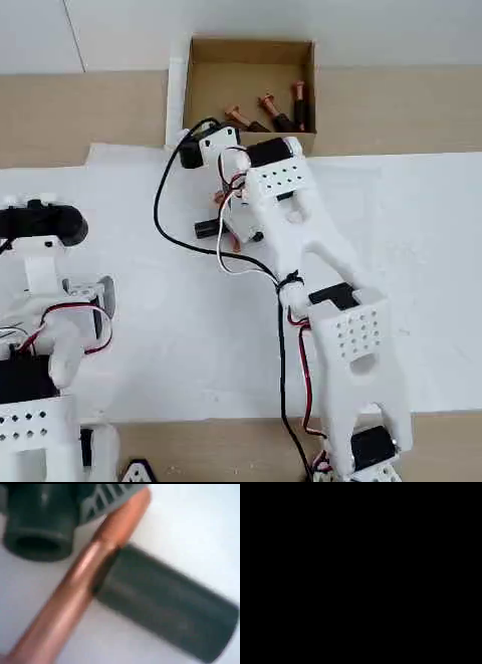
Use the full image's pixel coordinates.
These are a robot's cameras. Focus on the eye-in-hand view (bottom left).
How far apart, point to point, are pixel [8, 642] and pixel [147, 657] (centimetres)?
14.7 cm
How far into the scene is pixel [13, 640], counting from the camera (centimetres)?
17.6 cm
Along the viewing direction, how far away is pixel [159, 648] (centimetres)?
18.1 cm
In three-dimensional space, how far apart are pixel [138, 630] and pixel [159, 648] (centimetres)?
3.1 cm
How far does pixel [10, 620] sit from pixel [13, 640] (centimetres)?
2.5 cm
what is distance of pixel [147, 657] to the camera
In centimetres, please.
18.5 cm
